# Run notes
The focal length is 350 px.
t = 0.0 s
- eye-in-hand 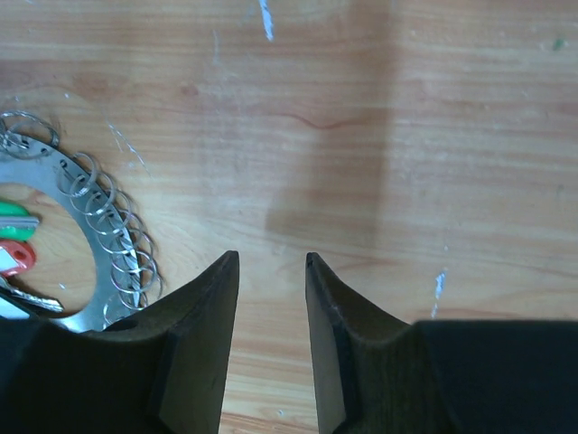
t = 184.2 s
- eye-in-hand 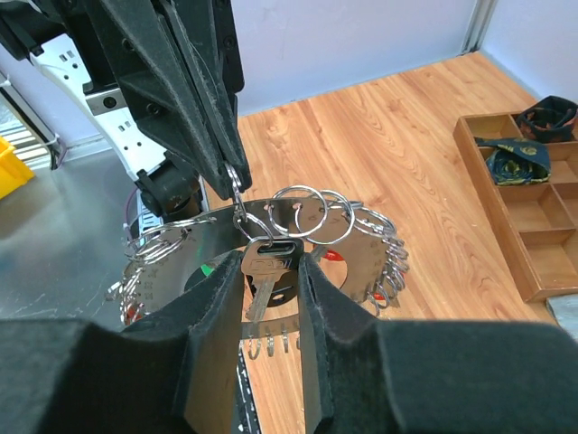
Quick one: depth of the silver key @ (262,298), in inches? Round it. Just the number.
6
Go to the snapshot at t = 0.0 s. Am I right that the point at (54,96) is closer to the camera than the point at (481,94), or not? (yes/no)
no
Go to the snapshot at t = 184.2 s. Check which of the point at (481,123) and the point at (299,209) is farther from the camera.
point at (481,123)
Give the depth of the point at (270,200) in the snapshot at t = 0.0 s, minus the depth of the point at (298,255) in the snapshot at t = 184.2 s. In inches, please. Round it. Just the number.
1
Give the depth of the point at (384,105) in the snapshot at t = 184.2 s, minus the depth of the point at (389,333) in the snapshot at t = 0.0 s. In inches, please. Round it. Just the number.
27
